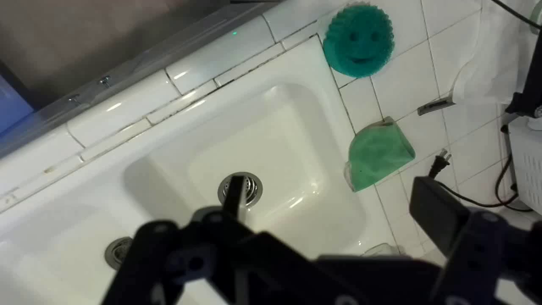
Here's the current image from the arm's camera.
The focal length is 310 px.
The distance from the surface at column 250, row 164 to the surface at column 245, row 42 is 38 cm.
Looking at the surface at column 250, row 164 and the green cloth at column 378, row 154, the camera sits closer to the green cloth at column 378, row 154.
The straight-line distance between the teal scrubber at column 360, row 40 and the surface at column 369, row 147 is 19 cm.
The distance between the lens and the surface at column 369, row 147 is 55 cm.
